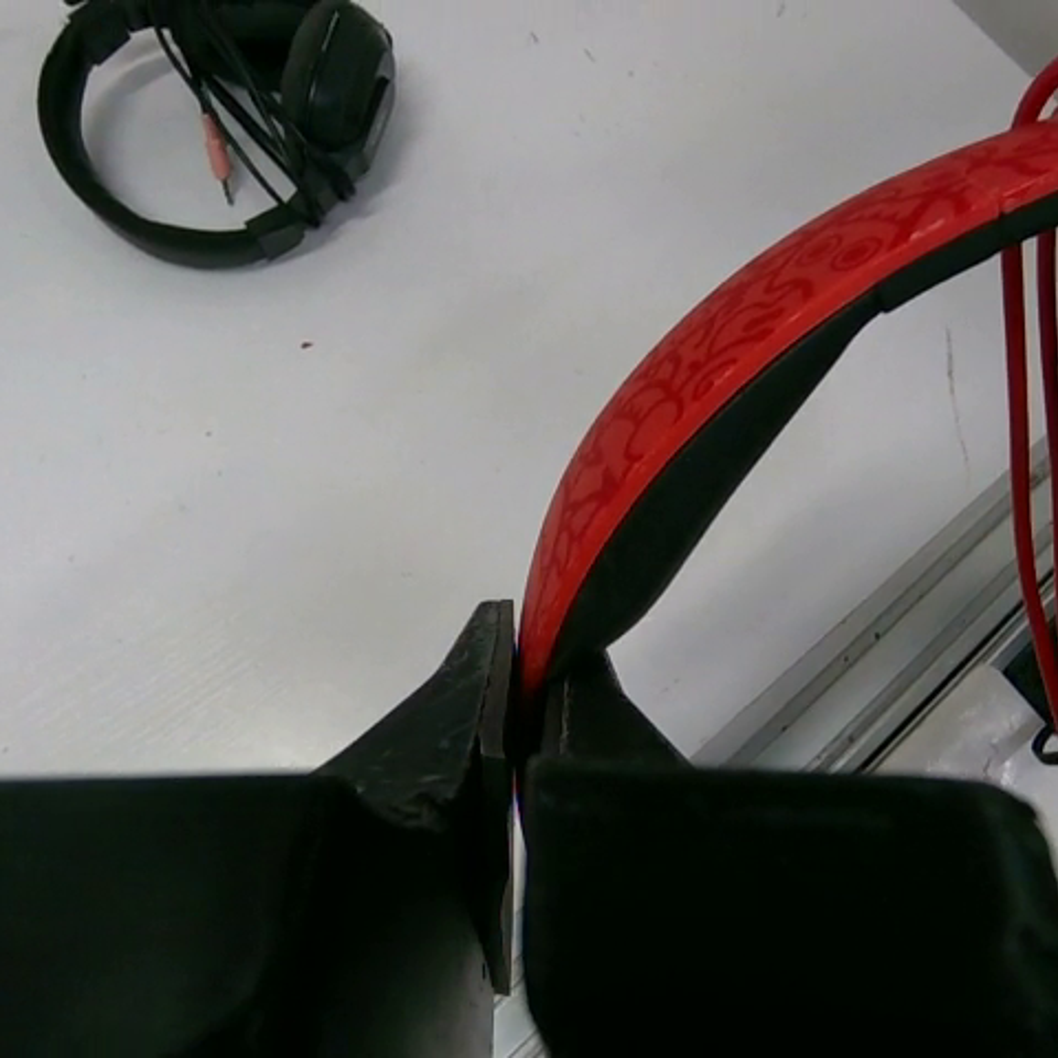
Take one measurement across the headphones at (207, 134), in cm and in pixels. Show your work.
Actual span: about 16.9 cm
Edge pixels: (42, 134), (382, 134)
Span in the image = 382 - 42 = 340 px
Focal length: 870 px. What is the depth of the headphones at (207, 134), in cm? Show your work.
Distance = focal length * actual span / span in the image = 870 * 16.9 / 340 = 43.2 cm
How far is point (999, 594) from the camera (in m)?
0.484
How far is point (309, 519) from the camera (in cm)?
43.6
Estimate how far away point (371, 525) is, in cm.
44.0
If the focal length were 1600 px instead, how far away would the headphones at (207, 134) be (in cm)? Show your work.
Distance = focal length * actual span / span in the image = 1600 * 16.9 / 340 = 79.5 cm
